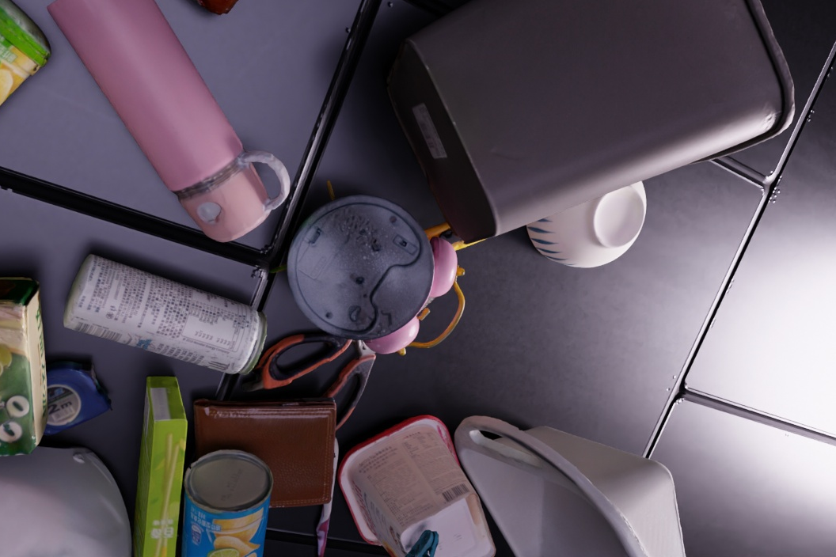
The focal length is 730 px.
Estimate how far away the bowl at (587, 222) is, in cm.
68.2
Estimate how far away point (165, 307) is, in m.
0.540
